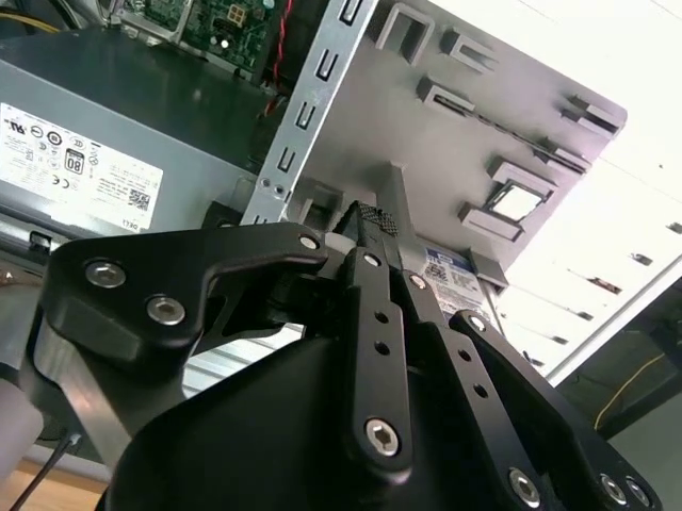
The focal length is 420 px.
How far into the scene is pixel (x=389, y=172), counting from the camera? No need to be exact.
Somewhere near 356 mm.
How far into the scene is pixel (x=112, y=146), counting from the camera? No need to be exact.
Somewhere near 203 mm.
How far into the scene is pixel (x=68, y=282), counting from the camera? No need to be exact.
Somewhere near 67 mm.
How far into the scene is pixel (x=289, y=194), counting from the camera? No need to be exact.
Somewhere near 199 mm.
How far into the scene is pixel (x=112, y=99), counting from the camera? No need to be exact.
Somewhere near 202 mm.
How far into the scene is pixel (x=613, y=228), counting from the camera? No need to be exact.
Somewhere near 392 mm.
